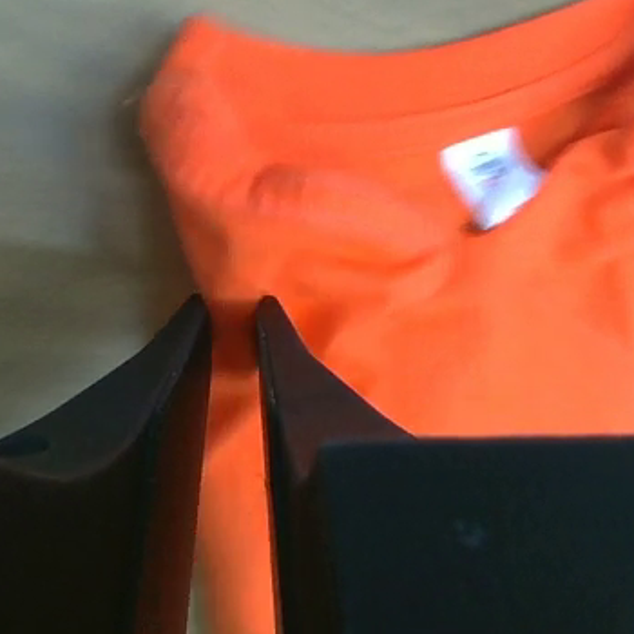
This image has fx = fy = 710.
Would the bright orange-red fabric t-shirt at pixel (578, 316) get closer to the centre if the camera's view shifted right?

yes

If this picture were projected onto a screen, which side would the bright orange-red fabric t-shirt at pixel (578, 316) be on for the audience in front: left or right?

right

